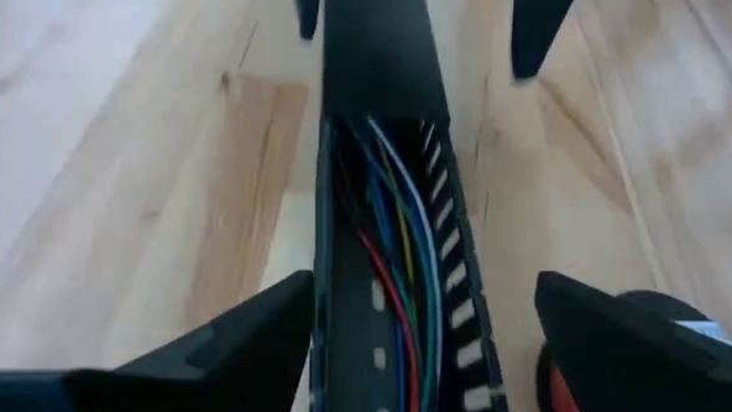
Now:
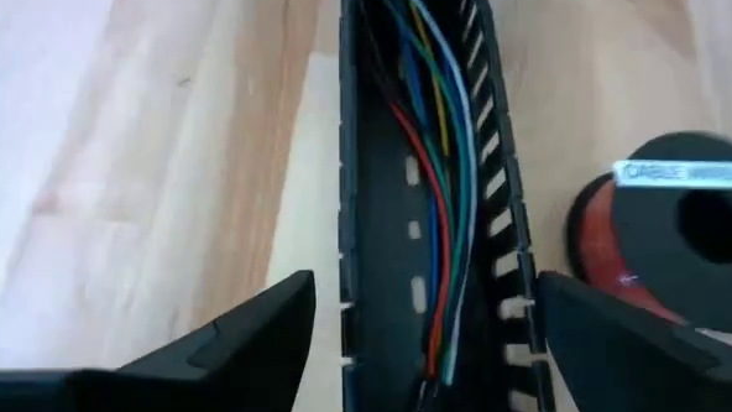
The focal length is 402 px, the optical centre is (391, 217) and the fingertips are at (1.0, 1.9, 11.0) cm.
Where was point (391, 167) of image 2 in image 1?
[358, 293]
